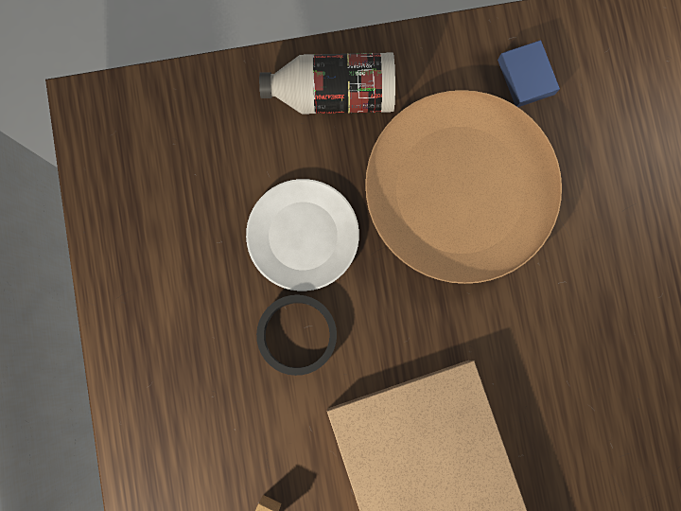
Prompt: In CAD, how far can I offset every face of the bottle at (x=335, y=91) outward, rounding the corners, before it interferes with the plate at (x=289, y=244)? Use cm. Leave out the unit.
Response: 8

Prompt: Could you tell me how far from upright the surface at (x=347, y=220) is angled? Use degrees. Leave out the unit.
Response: 64

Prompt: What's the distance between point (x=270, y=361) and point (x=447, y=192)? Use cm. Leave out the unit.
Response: 29

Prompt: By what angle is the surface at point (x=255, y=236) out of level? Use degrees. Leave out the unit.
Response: 26

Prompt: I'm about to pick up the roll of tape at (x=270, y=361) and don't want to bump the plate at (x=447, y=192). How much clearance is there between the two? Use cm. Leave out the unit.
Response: 10

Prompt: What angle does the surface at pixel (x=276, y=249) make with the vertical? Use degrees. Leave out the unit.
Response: 89

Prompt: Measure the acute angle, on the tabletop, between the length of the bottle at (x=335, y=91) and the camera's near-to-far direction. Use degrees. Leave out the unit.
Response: 87

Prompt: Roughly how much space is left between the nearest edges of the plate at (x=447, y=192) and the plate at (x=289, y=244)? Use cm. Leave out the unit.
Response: 2

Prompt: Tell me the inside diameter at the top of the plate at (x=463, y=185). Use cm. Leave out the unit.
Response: 23

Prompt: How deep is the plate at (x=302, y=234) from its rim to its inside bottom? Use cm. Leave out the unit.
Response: 1

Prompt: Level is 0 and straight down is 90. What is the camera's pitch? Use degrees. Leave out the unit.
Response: 83

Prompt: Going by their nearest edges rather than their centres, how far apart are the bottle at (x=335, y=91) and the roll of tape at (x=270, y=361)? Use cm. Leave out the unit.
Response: 21

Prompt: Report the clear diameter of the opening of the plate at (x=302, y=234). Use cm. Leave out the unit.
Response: 13

